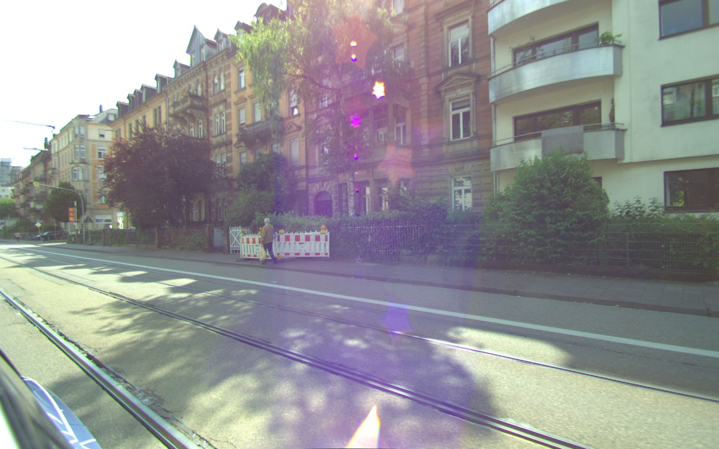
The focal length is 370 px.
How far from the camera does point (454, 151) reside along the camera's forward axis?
1797 centimetres

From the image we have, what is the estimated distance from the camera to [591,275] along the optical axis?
9.24 m

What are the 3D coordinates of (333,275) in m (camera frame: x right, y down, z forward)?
(-0.63, 1.55, 11.45)

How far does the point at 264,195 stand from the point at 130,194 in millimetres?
9916

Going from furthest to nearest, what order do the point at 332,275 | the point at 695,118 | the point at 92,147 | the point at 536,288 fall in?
the point at 92,147, the point at 695,118, the point at 332,275, the point at 536,288

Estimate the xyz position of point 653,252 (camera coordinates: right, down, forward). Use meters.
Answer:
(6.93, 0.64, 8.65)

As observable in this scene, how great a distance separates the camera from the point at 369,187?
21.7m

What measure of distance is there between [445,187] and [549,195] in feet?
28.5

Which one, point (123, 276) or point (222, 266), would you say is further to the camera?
point (222, 266)

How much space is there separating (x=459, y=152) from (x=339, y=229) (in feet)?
23.7

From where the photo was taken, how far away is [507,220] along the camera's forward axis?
12.4 meters

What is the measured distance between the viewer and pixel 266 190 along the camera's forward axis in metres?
28.0

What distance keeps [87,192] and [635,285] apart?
76.9 m

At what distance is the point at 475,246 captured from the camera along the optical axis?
1163 cm

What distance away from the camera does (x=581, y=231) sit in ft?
30.9

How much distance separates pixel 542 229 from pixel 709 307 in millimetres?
4293

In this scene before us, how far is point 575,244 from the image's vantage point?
9.54m

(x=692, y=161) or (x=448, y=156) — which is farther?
(x=448, y=156)

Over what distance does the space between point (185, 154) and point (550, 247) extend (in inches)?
944

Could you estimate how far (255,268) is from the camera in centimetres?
1375

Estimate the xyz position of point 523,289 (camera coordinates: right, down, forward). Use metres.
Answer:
(3.54, 1.34, 7.80)

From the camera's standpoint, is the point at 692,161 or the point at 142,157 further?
the point at 142,157

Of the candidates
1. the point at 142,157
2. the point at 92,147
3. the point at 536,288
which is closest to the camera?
the point at 536,288
